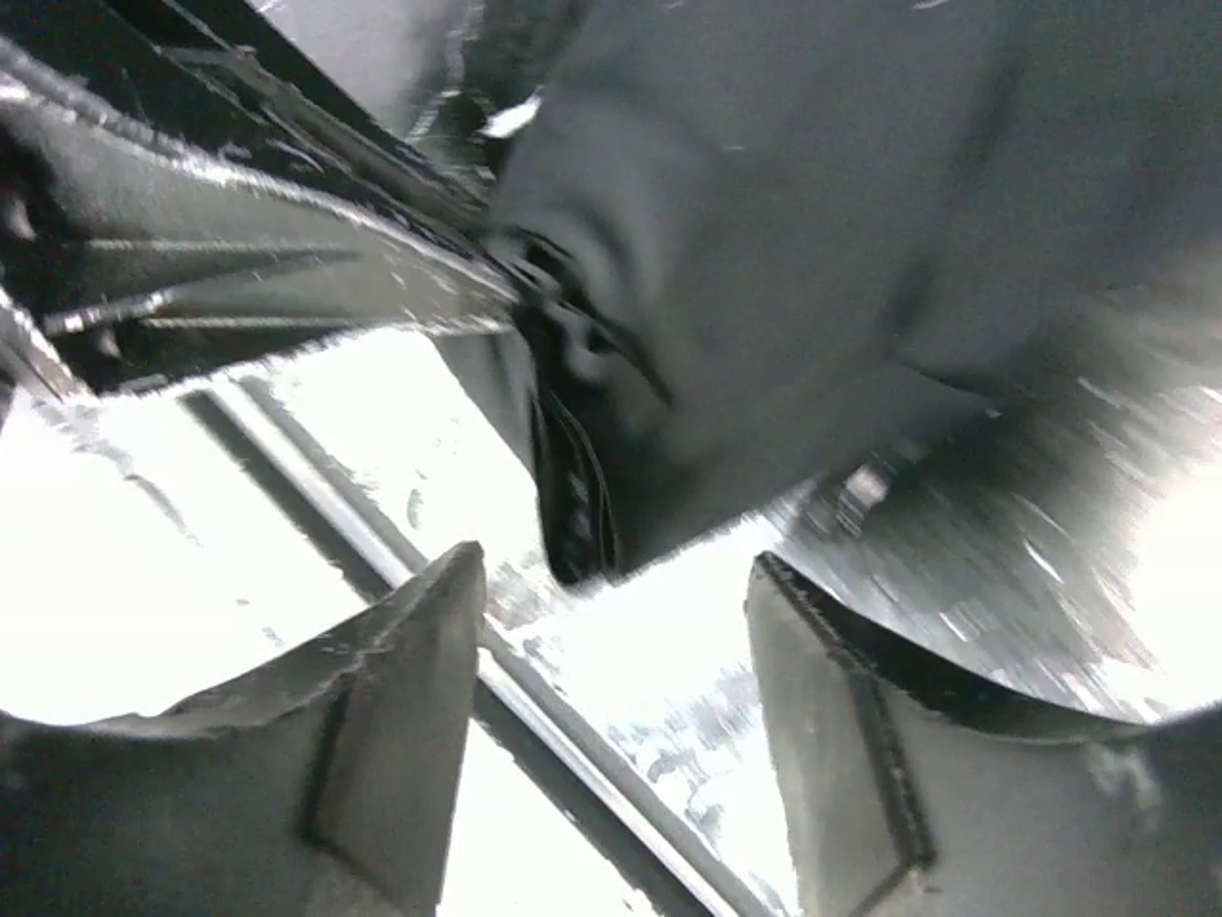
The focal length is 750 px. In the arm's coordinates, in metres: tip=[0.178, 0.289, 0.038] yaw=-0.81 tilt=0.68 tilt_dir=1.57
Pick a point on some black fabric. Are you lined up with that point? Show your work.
Black fabric: pixel (833, 209)
Spot straight below the gripper: (662, 517)
Error right in the image ≈ 0.032 m
Error up in the image ≈ 0.067 m
Image right, in the arm's axes = (cos(yaw), sin(yaw)) = (cos(-0.81), sin(-0.81)) = (0.689, -0.724)
Image up, in the arm's axes = (-sin(yaw), cos(yaw)) = (0.724, 0.689)
Move = error right × image right + error up × image up = 0.032 × (0.689, -0.724) + 0.067 × (0.724, 0.689) = (0.071, 0.023) m
New position = tip + move = (0.178, 0.289) + (0.071, 0.023) = (0.249, 0.312) m
Length of the move = √(0.071² + 0.023²) = 0.075 m
Lined up (within 0.02 m)? 0.075 ≥ 0.02, so no
